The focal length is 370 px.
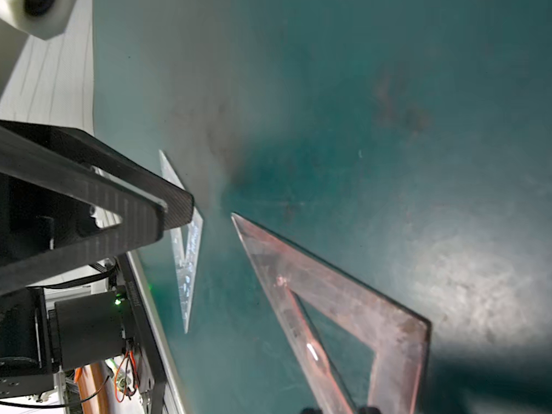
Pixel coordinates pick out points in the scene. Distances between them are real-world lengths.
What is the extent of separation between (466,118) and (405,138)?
0.060 feet

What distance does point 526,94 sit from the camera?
72mm

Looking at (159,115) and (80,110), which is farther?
(80,110)

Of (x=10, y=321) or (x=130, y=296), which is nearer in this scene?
(x=10, y=321)

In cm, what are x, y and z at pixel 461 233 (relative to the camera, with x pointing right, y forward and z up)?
(4.7, 8.6, -0.6)

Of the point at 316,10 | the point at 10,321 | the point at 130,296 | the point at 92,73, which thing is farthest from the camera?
the point at 92,73

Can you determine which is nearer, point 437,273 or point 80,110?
point 437,273

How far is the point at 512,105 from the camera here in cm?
7.5

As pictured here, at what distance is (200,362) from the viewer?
0.812 feet

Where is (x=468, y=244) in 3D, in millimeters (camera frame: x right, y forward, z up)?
(48, 85, -9)

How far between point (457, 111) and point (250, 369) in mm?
150

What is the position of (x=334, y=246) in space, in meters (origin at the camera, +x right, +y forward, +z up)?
(0.021, 0.127, -0.013)

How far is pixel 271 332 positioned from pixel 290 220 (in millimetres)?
50

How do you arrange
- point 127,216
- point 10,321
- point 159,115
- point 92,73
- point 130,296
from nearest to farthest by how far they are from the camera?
point 127,216, point 159,115, point 10,321, point 130,296, point 92,73

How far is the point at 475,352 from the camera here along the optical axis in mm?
83

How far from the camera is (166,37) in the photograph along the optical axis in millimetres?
264

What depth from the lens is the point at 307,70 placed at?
13.5 centimetres

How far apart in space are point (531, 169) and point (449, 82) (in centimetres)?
2.9

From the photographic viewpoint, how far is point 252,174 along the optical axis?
17.5 cm

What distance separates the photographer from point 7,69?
0.563 feet

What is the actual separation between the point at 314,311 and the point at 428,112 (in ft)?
0.259

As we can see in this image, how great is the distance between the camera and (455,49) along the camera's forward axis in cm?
8.6

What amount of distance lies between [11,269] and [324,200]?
4.66 inches
